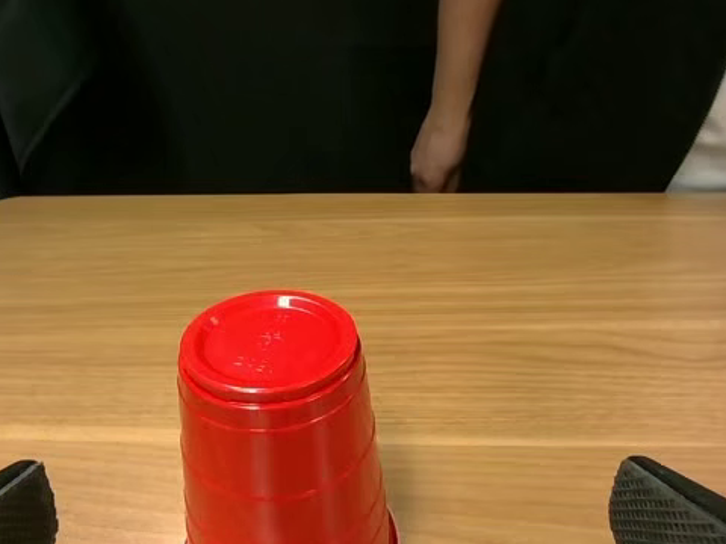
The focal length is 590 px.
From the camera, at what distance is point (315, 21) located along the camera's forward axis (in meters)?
0.609

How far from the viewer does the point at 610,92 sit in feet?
2.009

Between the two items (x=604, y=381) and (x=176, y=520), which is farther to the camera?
(x=604, y=381)

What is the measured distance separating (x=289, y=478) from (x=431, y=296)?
271mm

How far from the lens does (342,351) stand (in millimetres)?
193

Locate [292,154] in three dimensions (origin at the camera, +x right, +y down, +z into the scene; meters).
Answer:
(-0.080, -0.132, 0.668)

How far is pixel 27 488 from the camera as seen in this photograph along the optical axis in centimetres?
7.1

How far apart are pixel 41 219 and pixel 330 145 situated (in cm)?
31.1

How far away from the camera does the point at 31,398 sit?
33.6 cm

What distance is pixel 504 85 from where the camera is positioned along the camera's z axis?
2.055 ft

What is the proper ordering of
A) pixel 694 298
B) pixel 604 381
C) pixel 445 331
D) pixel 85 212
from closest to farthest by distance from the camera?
pixel 604 381, pixel 445 331, pixel 694 298, pixel 85 212

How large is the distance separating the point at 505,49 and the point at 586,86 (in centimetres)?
8.9

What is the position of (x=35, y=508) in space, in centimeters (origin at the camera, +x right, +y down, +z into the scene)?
(-4.2, 3.1, 7.3)

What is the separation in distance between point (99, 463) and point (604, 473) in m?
0.255

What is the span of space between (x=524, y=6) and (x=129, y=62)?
0.407 m

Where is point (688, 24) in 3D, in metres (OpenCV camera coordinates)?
(0.305, -0.232, 0.578)

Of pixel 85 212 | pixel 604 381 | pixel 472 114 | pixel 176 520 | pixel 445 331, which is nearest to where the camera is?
pixel 176 520

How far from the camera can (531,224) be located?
55.3 centimetres

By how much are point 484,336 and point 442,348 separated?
33 mm

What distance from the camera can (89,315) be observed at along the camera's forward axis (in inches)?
16.33

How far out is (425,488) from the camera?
283mm

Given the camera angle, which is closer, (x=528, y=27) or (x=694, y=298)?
(x=694, y=298)
